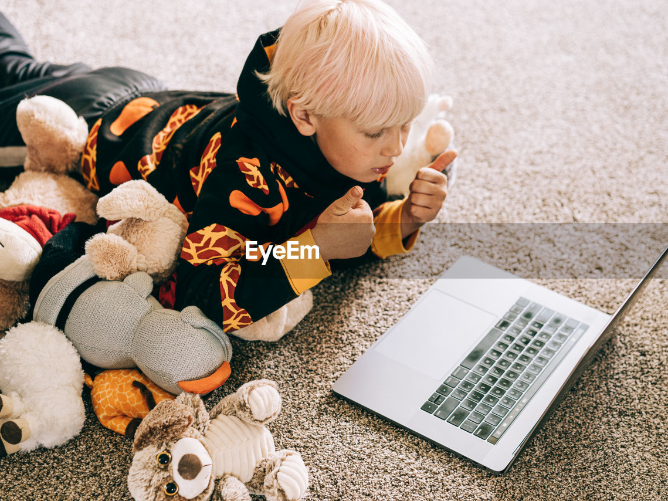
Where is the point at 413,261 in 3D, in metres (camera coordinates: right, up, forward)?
(0.13, -0.02, 0.93)

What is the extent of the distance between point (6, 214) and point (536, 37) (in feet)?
4.20

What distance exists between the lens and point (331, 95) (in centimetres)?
68

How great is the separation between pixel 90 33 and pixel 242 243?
92 cm

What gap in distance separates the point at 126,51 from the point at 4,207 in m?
0.63

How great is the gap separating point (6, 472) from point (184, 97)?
2.04 feet

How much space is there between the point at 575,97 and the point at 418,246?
62 cm

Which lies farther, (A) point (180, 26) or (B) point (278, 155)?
(A) point (180, 26)

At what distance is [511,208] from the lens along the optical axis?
1.04 meters

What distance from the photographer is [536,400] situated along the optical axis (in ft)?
2.29

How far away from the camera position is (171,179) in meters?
0.86

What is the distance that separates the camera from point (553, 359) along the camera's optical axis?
2.44ft

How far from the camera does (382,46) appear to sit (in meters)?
0.67

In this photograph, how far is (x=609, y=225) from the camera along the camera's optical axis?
100 cm

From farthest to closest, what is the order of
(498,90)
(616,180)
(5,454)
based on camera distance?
(498,90), (616,180), (5,454)

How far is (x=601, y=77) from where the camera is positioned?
136 centimetres

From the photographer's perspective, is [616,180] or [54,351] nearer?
[54,351]

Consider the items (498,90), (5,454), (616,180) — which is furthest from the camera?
(498,90)

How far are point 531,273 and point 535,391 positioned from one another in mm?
256

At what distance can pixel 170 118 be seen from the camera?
948 millimetres

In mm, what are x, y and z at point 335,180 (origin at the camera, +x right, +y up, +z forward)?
(3, 97, 810)

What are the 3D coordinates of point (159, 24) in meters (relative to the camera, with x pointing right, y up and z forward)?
(-0.43, 0.55, 1.42)

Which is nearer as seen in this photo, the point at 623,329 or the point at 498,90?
the point at 623,329
